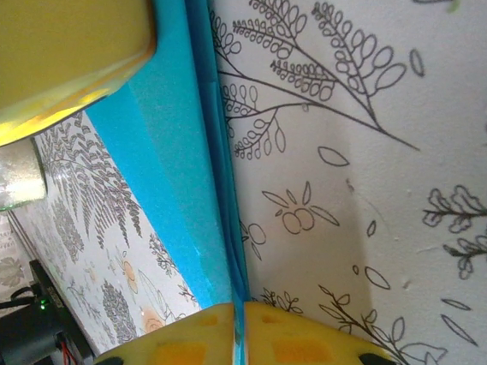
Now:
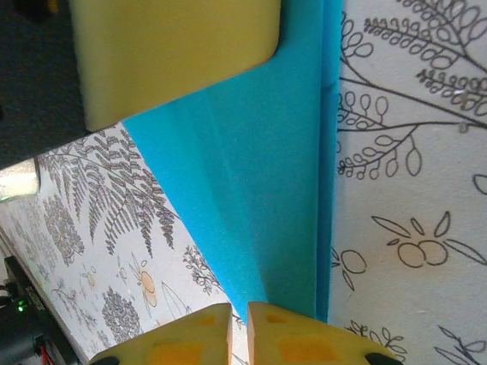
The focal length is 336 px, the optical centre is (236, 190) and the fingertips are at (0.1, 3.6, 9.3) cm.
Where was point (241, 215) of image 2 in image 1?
[178, 200]
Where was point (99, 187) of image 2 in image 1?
[87, 187]
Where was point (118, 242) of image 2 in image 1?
[105, 236]
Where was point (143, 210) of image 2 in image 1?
[118, 204]
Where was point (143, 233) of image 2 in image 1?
[120, 226]
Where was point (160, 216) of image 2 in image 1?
[129, 208]
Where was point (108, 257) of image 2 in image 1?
[100, 251]
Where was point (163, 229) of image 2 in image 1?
[133, 220]
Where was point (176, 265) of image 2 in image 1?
[145, 252]
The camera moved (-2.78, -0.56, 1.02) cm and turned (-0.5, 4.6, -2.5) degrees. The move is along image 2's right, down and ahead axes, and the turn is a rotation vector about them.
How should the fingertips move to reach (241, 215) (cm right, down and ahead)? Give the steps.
Same point in image 1: (178, 200)
Lens distortion: small
With the camera's turn undone = (178, 200) rotated by (0.5, -4.6, 2.5) degrees = (149, 194)
Shift in x = 149 - 241 = -92 px
Pixels from centre = 149 - 236 = -87 px
Depth = (focal length * move right - pixels from centre * move ahead) / shift = (336 * (-2.78) - (-87) * 1.02) / (-92) = (-934.08 - (-88.74)) / (-92) = -845.34 / (-92) = 9.2 cm
Right of the camera = (x - centre x) * depth / focal length = (241 - 236) * 9.2 / 336 = 0.1 cm
Down from the camera = (y - centre y) * depth / focal length = (215 - 190) * 9.2 / 336 = 0.7 cm
From the fingertips = (right, down, depth) - fingertips = (0.1, 0.7, 9.2) - (0.1, 3.6, 9.3) = (0.0, -2.9, -0.1) cm
Between the fingers? no
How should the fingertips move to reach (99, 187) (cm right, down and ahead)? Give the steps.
Same point in image 1: (87, 187)
Lens distortion: small
With the camera's turn undone = (87, 187) rotated by (0.5, -4.6, 2.5) degrees = (54, 177)
Shift in x = 54 - 99 = -45 px
Pixels from centre = 54 - 236 = -182 px
Depth = (focal length * move right - pixels from centre * move ahead) / shift = (336 * (-2.78) - (-182) * 1.02) / (-45) = (-934.08 - (-185.64)) / (-45) = -748.44 / (-45) = 16.6 cm
Right of the camera = (x - centre x) * depth / focal length = (99 - 236) * 16.6 / 336 = -6.8 cm
Down from the camera = (y - centre y) * depth / focal length = (187 - 190) * 16.6 / 336 = -0.1 cm
From the fingertips = (right, down, depth) - fingertips = (-6.8, -0.1, 16.6) - (0.1, 3.6, 9.3) = (-6.9, -3.7, 7.3) cm
Between the fingers? no
